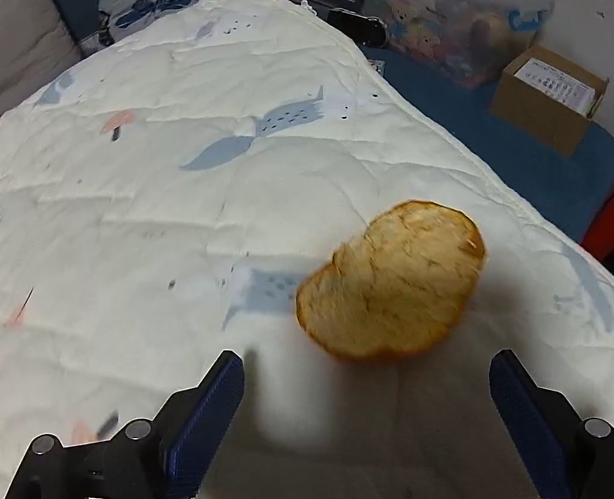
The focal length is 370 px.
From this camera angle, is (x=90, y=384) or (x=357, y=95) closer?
(x=90, y=384)

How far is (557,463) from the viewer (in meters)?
0.054

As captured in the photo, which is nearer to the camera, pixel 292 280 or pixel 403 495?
pixel 403 495

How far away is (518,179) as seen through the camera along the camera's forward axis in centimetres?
56.7

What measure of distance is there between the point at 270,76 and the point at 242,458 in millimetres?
217

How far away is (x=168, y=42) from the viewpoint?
265 mm

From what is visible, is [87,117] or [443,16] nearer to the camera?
[87,117]

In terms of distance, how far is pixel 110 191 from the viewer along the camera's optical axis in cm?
18.8

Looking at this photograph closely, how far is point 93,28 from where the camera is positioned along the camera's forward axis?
0.944 meters

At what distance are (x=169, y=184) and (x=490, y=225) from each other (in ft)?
0.532

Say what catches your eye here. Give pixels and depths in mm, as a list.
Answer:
- cream quilted bed cover (127, 222): 174 mm
- dried orange peel (392, 282): 119 mm

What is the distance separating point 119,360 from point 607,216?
751 millimetres

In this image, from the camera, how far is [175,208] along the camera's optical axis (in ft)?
0.575

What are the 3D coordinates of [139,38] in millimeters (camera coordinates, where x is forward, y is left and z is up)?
(277, 164, 194)

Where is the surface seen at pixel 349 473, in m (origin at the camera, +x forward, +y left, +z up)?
(0.106, -0.012, -0.075)

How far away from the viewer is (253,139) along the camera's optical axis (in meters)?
0.198

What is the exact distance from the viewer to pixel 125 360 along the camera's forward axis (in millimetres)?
134

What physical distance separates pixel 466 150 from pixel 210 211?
0.138 metres
